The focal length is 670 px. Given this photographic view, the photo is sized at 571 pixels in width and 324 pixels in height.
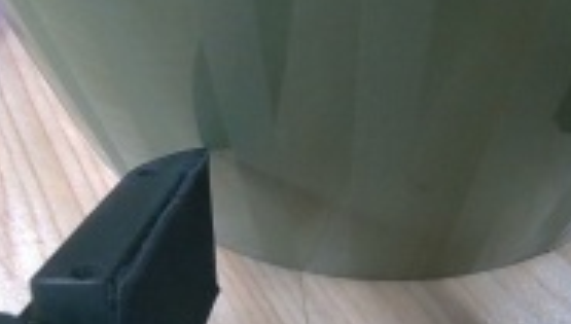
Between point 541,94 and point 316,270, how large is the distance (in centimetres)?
6.0

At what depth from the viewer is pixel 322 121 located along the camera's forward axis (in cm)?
9.5

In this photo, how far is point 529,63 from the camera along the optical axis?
0.266 feet

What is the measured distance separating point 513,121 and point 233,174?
40 millimetres

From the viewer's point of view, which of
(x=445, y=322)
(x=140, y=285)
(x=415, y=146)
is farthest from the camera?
(x=445, y=322)

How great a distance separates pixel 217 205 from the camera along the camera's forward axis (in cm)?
10.4

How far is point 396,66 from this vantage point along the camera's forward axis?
8.4 cm

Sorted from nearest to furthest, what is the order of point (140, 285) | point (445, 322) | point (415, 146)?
point (140, 285)
point (415, 146)
point (445, 322)

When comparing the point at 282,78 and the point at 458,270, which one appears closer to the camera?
the point at 282,78

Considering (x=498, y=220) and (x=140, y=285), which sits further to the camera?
(x=498, y=220)

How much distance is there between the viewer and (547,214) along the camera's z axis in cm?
9.8

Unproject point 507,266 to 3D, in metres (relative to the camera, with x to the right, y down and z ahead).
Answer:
(0.045, 0.021, 0.130)

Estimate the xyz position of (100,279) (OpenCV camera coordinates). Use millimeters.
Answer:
(-17, 11, 67)

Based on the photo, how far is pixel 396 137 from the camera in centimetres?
9.5

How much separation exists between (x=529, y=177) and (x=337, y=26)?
3.4 centimetres

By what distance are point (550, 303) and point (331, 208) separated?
0.178ft

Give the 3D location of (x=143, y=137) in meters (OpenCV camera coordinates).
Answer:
(-0.020, -0.004, 0.098)

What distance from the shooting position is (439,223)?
113mm

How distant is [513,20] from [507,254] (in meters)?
0.063

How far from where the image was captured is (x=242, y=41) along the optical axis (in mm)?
87

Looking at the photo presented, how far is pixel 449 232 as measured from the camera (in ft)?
0.377

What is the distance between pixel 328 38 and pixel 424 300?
0.213ft

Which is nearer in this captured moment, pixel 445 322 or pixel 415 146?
pixel 415 146
